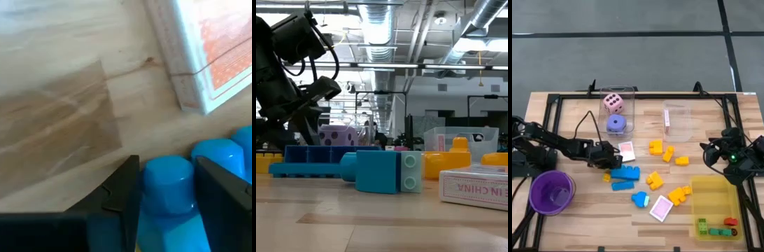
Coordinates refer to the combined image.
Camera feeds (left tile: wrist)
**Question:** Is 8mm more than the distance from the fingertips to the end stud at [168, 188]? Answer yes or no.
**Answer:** no

